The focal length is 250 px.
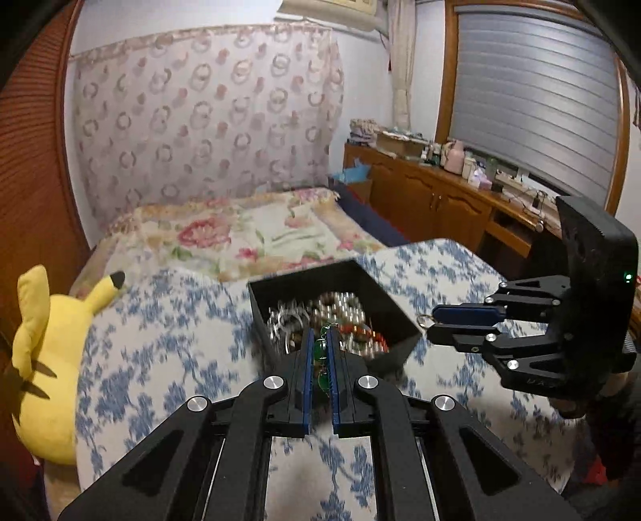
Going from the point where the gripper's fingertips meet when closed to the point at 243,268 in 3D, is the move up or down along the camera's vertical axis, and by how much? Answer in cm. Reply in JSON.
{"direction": "up", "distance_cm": 4.9}

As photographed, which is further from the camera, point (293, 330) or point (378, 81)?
point (378, 81)

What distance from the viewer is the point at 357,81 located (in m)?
1.76

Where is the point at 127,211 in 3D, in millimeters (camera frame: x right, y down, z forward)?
(-1590, -507, 1538)

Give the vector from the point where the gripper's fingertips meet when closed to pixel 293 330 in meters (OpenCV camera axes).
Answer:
(-0.028, 0.029, 0.133)

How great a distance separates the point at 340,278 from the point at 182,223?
1073mm

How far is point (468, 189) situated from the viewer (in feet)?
3.87

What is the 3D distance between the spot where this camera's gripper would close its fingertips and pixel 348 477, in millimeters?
134

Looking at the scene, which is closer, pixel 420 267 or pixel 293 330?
pixel 293 330

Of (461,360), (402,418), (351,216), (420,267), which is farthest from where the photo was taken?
(351,216)

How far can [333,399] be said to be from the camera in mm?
74

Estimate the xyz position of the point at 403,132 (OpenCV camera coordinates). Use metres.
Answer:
(0.654, -1.098, 1.628)

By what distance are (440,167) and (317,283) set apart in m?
1.78

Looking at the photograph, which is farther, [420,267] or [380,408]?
[420,267]

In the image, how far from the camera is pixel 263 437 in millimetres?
59

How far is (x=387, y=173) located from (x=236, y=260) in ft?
4.64

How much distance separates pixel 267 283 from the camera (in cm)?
25.2

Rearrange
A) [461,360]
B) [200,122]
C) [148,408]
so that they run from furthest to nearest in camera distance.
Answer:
[200,122] → [461,360] → [148,408]

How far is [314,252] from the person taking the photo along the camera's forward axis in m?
0.92

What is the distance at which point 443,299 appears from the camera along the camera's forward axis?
0.33 meters

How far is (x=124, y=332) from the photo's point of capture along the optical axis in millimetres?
229

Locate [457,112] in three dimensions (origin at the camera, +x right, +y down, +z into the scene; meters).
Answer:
(1.105, -1.286, 1.438)

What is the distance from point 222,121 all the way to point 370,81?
1409mm

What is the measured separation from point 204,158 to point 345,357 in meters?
2.04

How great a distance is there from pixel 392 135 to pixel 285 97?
3.016ft

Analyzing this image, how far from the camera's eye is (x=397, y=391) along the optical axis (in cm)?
7.3

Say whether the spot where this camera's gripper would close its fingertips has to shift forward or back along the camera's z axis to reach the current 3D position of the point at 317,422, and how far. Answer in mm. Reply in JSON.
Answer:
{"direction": "forward", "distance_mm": 58}
